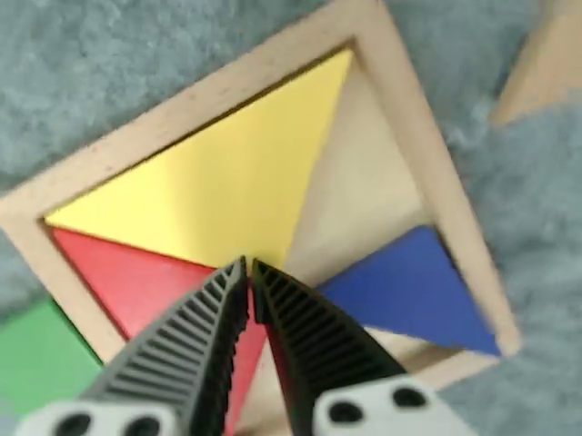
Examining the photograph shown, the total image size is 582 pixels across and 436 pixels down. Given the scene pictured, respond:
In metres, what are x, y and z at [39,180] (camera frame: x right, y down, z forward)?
(-0.068, -0.011, 0.112)

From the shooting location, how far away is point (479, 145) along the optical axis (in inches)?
4.97

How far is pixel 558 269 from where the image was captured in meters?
0.140

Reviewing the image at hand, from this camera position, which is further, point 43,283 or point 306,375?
point 43,283

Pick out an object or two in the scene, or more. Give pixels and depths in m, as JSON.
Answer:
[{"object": "yellow triangle", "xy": [218, 182], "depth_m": 0.115}, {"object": "red triangle", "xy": [137, 282], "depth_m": 0.122}, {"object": "blue triangle", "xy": [409, 291], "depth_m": 0.129}]

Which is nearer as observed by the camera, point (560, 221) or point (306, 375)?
point (306, 375)

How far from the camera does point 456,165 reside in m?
0.128

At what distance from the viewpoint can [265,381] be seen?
14.2 cm

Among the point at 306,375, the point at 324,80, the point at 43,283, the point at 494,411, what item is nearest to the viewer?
the point at 306,375

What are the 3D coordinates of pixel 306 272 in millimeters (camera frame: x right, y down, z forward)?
(5, 17, 132)

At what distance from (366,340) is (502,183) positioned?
0.074 m

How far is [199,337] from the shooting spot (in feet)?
0.299

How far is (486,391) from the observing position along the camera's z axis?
0.152 m

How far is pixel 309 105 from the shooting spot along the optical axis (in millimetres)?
110

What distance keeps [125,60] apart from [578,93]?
126mm

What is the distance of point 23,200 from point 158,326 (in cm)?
5.6

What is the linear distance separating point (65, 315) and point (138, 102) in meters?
0.068

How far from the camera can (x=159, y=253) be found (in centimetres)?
12.1
